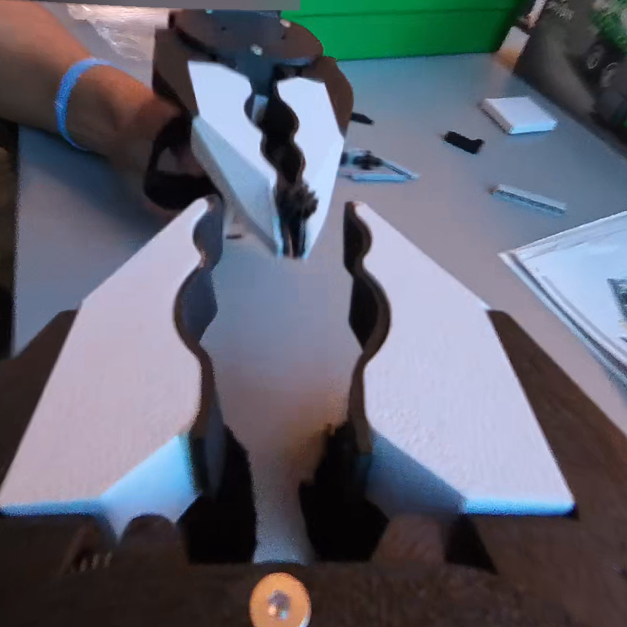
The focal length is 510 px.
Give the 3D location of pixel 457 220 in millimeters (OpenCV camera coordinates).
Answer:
(108, -73, 379)

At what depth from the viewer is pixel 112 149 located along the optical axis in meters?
0.336

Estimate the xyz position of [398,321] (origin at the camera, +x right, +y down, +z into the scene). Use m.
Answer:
(0.015, 0.001, 0.092)

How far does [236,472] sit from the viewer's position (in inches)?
9.72

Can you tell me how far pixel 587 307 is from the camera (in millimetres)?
339

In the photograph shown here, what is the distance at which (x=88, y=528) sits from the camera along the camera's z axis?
0.207ft

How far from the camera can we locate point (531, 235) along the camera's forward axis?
38.0cm

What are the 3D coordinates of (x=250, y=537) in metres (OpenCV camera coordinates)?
(-0.028, 0.095, 0.232)

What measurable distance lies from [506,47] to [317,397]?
1.734ft

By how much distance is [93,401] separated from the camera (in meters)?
0.076

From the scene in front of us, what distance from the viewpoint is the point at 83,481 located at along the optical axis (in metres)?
0.067

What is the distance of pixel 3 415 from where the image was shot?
7.4 cm

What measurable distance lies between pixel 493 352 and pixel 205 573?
2.21 inches

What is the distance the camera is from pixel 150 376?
0.081 metres
